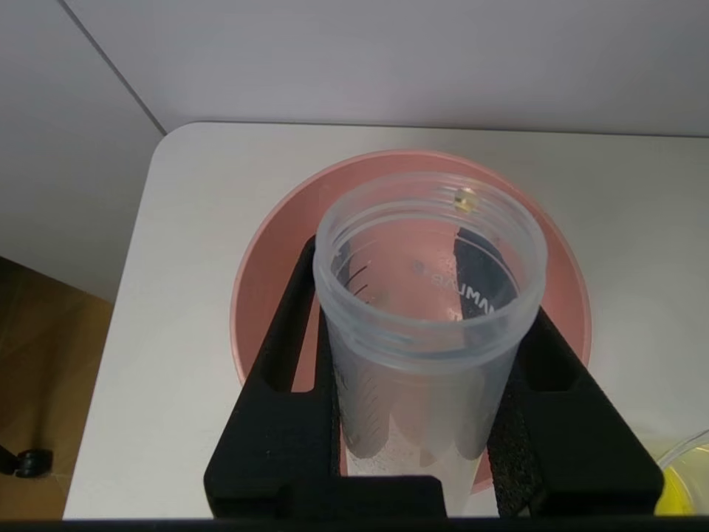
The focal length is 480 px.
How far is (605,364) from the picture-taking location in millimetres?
260

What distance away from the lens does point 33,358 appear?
42.07 inches

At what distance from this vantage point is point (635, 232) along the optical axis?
0.281 meters

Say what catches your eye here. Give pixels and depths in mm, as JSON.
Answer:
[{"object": "bowl", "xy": [259, 295], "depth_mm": 222}]

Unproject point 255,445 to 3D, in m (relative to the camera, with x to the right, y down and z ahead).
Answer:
(-0.014, 0.026, 0.069)

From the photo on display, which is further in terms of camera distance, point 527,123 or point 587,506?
point 527,123

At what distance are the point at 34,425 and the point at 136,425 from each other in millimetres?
955

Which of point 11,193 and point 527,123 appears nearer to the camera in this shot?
point 527,123

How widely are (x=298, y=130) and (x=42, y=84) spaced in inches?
6.26

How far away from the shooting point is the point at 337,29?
0.777 ft

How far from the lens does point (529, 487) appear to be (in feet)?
0.227

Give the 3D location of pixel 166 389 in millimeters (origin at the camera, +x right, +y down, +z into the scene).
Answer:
(-113, 74, 288)

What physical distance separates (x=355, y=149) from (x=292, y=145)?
0.139 feet

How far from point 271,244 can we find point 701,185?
10.36 inches

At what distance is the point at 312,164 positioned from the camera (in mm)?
313

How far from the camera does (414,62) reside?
0.255 metres

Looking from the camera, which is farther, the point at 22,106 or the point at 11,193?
the point at 11,193

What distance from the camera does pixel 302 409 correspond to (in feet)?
0.245
